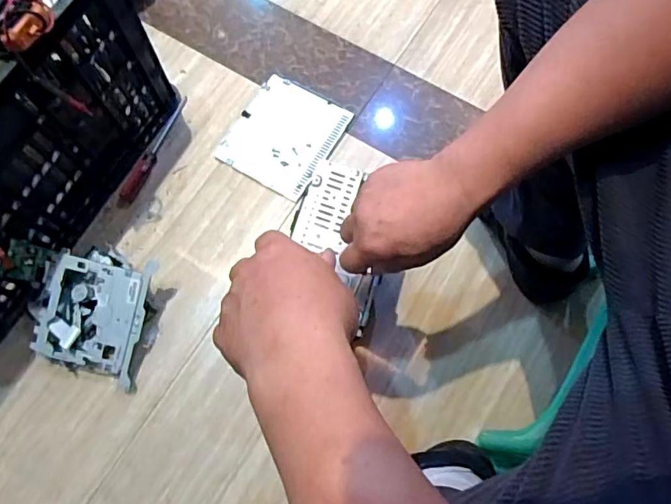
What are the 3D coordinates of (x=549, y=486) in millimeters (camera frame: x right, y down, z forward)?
(129, 142, 305)

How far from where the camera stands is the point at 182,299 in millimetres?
726

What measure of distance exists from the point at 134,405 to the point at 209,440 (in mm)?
116

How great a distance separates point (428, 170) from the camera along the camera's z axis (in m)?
0.387

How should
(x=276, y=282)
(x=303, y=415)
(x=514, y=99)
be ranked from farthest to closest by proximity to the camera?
(x=514, y=99)
(x=276, y=282)
(x=303, y=415)

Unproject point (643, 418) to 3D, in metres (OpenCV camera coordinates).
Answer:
(0.202, 0.109, 0.331)

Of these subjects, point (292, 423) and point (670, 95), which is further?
point (670, 95)

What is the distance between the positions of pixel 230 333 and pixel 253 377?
52mm

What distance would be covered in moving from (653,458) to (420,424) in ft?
1.240

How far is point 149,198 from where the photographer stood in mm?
778

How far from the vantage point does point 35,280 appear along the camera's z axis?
0.669m

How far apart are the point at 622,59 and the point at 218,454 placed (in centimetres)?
62.9

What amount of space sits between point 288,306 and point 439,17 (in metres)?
0.778

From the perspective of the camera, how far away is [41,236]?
71.5cm

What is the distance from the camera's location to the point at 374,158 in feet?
2.599

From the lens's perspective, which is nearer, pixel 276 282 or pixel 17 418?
pixel 276 282

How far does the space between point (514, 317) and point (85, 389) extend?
0.613m

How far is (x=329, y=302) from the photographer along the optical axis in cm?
26.8

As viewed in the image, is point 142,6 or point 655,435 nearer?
point 655,435

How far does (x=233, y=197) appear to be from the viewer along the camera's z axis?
2.532 ft

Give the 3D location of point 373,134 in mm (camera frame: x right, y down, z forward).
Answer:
(60, -188, 801)

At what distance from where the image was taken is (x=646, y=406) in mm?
334

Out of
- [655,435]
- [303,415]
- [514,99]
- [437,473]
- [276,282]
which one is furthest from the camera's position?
[437,473]
